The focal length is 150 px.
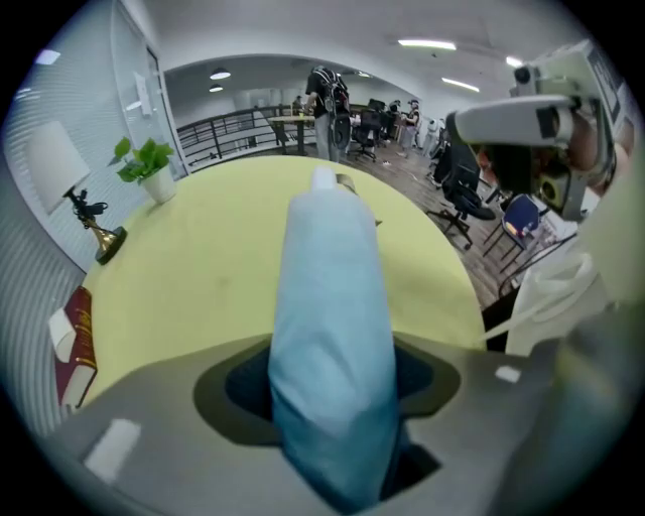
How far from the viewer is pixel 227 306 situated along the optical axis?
17.6 cm

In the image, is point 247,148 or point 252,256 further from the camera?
point 247,148

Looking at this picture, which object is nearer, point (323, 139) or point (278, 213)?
point (278, 213)

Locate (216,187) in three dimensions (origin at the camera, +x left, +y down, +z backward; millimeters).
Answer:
(322, -206, -367)

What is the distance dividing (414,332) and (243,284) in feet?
0.786

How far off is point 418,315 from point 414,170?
143.88 inches

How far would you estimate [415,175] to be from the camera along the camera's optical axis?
8.337 feet

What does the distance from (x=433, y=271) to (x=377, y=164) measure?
316.9cm

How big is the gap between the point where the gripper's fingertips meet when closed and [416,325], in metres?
0.134

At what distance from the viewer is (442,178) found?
1.373 meters

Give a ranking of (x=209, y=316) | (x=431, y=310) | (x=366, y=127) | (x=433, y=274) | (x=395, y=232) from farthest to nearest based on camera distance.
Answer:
(x=366, y=127) → (x=395, y=232) → (x=433, y=274) → (x=431, y=310) → (x=209, y=316)

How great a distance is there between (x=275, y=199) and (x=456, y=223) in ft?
6.592

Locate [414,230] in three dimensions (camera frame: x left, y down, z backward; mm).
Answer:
(-186, -58, -289)

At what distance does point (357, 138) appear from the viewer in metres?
2.477

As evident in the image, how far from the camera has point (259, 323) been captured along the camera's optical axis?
16.8cm

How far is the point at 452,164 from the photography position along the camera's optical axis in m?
1.152

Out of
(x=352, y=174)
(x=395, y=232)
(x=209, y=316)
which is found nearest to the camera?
(x=209, y=316)

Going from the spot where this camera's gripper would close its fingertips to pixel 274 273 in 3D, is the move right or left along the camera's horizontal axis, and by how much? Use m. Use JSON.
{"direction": "left", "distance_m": 0.082}

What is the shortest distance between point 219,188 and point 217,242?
0.236 meters

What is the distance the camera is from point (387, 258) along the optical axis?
239 mm

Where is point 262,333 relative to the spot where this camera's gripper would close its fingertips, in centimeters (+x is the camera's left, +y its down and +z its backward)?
(8.3, 3.6, -5.2)

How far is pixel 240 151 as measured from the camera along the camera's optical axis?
277.7 centimetres

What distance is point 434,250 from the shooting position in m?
0.258

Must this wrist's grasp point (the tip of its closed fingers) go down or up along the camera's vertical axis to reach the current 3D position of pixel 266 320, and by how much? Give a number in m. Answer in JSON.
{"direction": "down", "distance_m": 0.024}

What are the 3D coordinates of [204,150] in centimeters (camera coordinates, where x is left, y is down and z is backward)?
(256.3, -226.0, -229.0)

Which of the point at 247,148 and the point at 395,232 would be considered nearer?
the point at 395,232

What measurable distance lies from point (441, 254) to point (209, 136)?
4081mm
